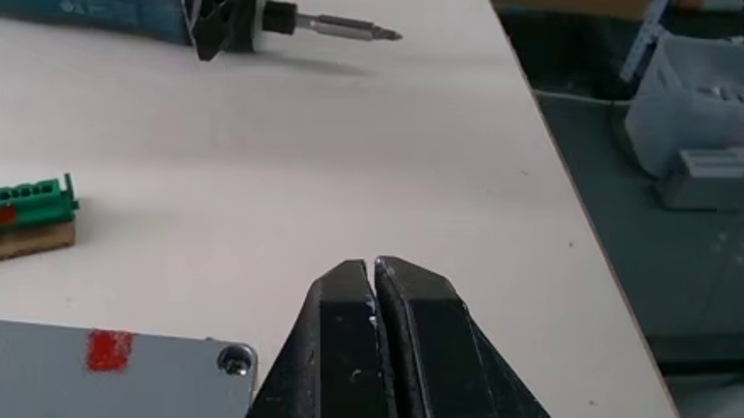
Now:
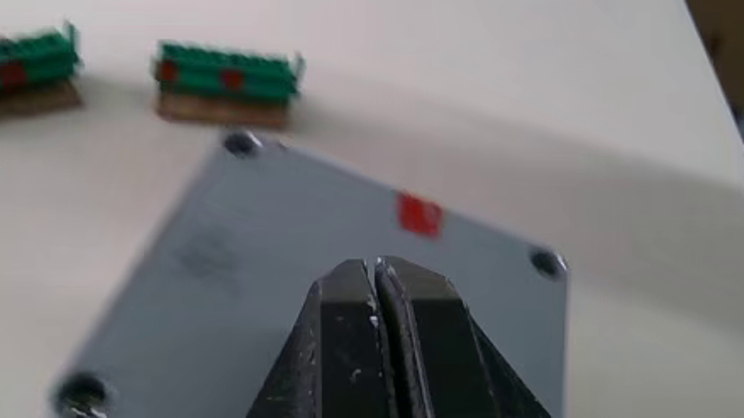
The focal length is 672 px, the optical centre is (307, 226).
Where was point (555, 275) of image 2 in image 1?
[244, 365]
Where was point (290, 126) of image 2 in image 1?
[77, 239]
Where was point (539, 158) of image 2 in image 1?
[330, 194]
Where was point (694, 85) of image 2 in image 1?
[488, 66]
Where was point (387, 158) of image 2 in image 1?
[175, 242]
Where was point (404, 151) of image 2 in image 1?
[192, 230]
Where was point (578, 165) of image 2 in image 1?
[370, 189]
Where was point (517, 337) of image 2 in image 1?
out of view
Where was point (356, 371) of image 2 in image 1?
on the gripper
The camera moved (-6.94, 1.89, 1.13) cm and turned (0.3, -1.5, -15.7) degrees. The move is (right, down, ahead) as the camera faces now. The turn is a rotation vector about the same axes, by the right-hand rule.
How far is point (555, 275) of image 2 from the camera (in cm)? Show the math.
Match in image 1: (244, 365)
Lens distortion: small
Corrected for the turn = (244, 365) rotated by (-0.3, 1.5, 15.7) degrees = (226, 348)
Parallax in x = 226 - 555 = -329 px
Pixels from centre = 226 - 307 = -81 px
Depth = (focal length · move right - pixels from centre · move ahead) / parallax = (672 · (-6.94) - (-81) · 1.13) / (-329) = (-4663.68 - (-91.53)) / (-329) = -4572.15 / (-329) = 13.9 cm
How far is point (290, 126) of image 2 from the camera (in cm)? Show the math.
Match in image 1: (77, 239)
Lens distortion: small
Corrected for the turn = (77, 239) rotated by (-0.3, 1.5, 15.7) degrees = (101, 183)
Parallax in x = 101 - 290 = -189 px
Pixels from centre = 101 - 307 = -206 px
Depth = (focal length · move right - pixels from centre · move ahead) / parallax = (672 · (-6.94) - (-206) · 1.13) / (-189) = (-4663.68 - (-232.78)) / (-189) = -4430.9 / (-189) = 23.4 cm
